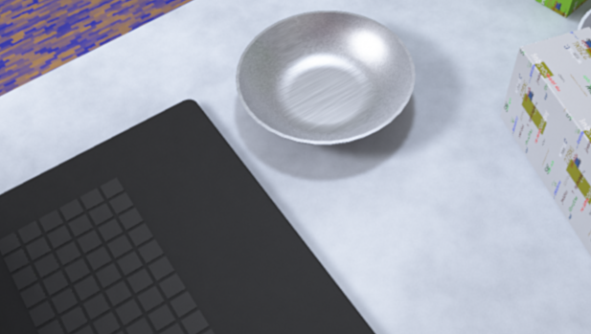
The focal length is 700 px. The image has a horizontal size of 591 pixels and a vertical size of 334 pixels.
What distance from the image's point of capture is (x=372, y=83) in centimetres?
67.5

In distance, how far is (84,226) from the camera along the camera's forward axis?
1.946 feet

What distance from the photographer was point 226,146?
63.3 centimetres

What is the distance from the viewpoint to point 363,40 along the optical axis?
27.10 inches

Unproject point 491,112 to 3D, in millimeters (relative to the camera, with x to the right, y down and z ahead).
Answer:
(185, -51, 653)

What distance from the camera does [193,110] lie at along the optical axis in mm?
660

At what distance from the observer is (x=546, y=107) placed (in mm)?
561

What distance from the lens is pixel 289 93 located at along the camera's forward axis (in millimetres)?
676

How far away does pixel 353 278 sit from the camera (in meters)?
0.564

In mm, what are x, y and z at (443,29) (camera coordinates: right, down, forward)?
(153, -143, 719)

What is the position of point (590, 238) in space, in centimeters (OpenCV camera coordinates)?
(23.6, 5.7, 55.4)

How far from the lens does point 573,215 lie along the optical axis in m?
0.570
